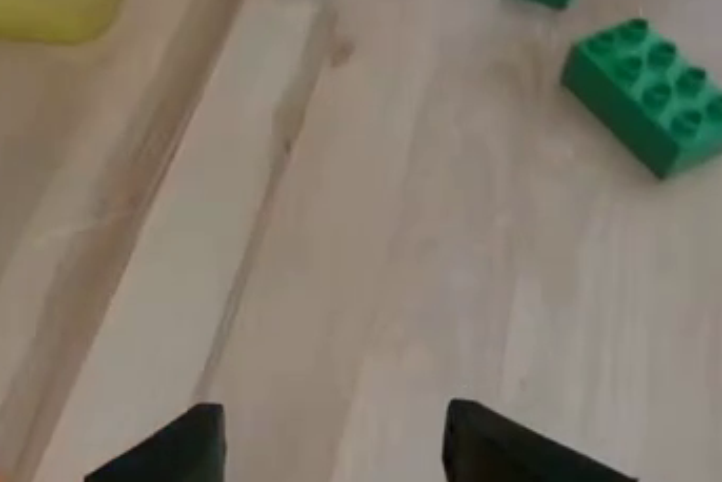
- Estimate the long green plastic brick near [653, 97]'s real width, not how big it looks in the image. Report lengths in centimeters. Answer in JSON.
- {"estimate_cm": 3.7}
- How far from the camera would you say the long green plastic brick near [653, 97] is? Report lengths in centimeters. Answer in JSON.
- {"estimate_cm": 25.1}
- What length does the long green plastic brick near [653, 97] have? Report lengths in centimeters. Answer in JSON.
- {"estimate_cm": 6.6}
